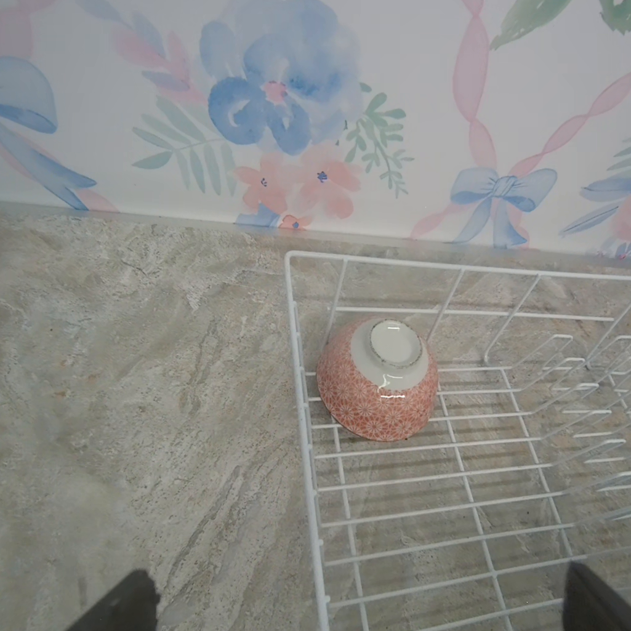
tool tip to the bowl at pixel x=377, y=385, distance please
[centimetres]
The gap is 24.6cm.
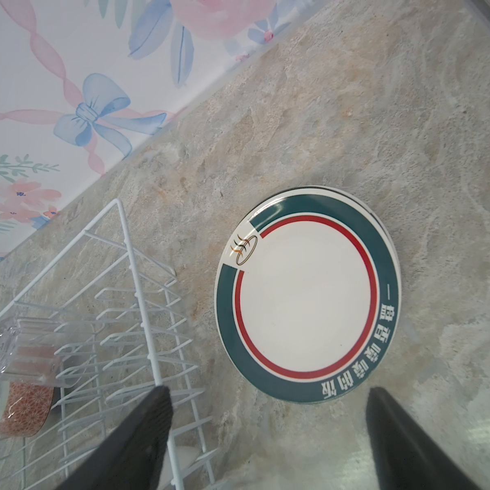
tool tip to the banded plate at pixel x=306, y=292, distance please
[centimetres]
The gap is 17.0cm.
